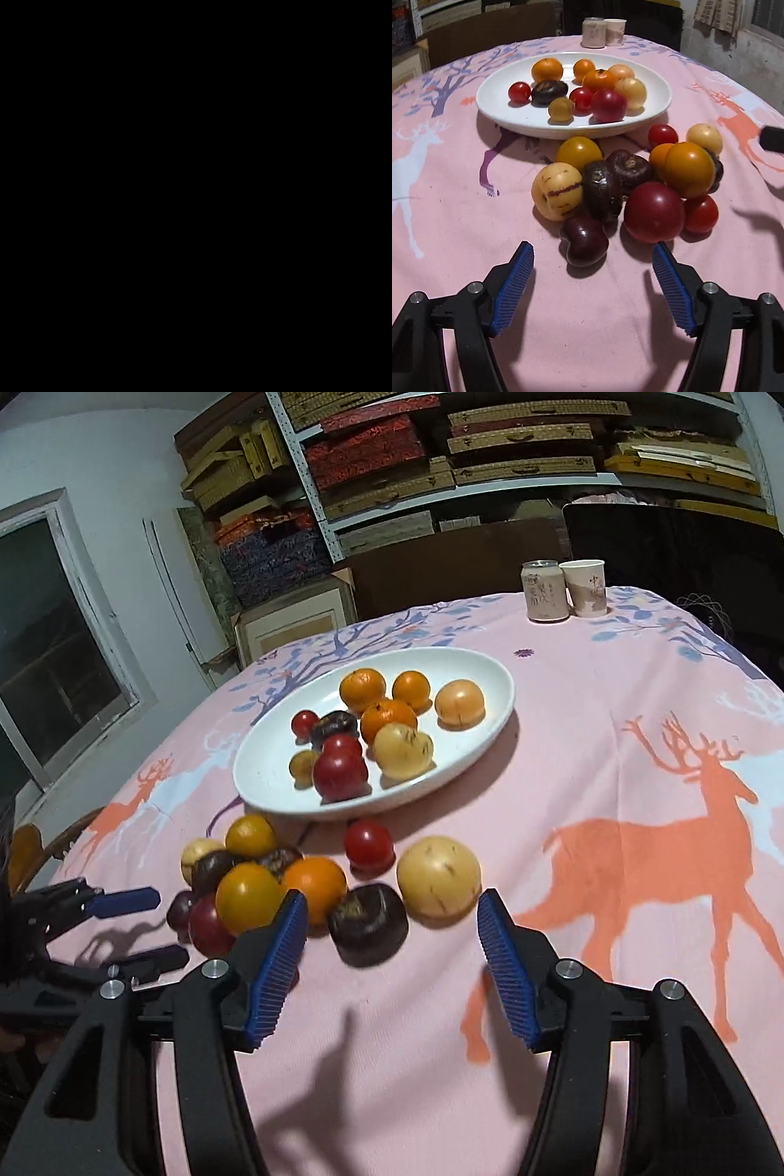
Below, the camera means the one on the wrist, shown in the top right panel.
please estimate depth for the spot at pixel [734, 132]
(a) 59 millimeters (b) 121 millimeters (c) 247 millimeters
c
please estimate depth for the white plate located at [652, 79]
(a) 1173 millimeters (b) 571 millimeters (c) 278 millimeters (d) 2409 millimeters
c
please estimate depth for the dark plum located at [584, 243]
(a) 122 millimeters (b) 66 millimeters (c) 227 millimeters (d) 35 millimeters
a
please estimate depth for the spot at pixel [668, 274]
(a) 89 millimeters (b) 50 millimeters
a
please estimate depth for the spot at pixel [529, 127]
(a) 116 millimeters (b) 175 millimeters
b
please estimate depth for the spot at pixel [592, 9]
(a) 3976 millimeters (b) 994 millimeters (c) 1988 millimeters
c
